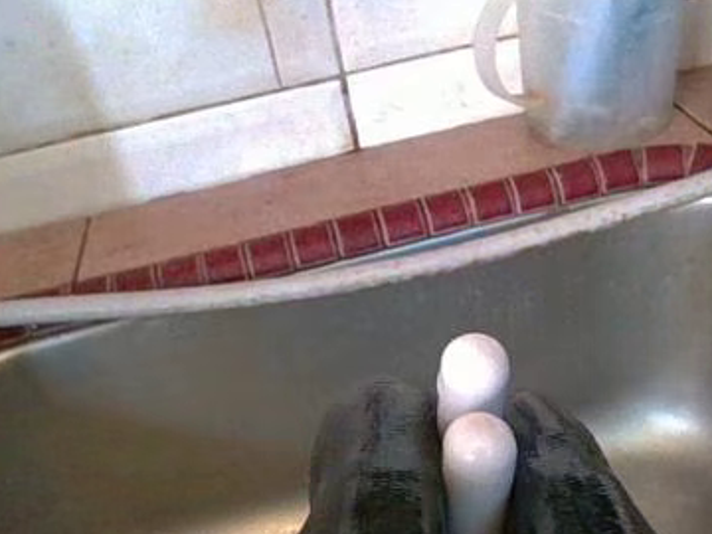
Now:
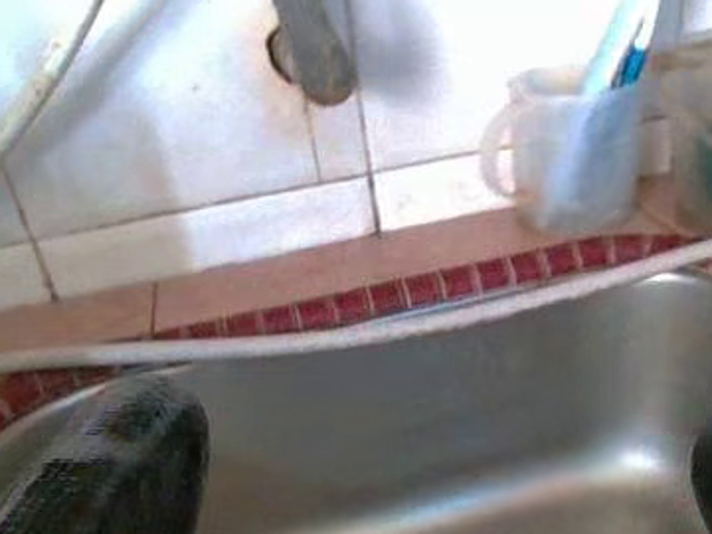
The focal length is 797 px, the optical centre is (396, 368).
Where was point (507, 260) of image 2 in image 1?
[510, 182]
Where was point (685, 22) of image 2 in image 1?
out of view
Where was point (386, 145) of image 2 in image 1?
[361, 38]
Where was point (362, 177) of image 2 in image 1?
[334, 80]
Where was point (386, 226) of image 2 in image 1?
[366, 141]
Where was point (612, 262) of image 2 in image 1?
[643, 182]
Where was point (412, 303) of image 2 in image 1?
[390, 240]
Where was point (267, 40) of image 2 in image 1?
out of view
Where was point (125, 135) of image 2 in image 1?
[29, 34]
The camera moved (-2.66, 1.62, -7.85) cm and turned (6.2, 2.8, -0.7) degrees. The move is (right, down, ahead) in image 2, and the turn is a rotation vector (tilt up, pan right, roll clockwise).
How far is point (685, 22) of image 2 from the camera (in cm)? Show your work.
Match in image 1: out of view, so can't triangulate
Depth: about 45.6 cm
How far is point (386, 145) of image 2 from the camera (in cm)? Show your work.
Match in image 1: (361, 38)
Lens distortion: small
With the camera's turn undone = (361, 38) rotated by (-6.2, -2.8, 0.7) degrees = (327, 134)
Shift in x = 327 - 386 = -59 px
Pixels from centre = 327 - 396 = -69 px
Depth = (focal length * move right - pixels from centre * move ahead) / shift = (797 * (-2.66) - (-69) * (-7.85)) / (-59) = (-2120.02 - 541.65) / (-59) = -2661.67 / (-59) = 45.1 cm
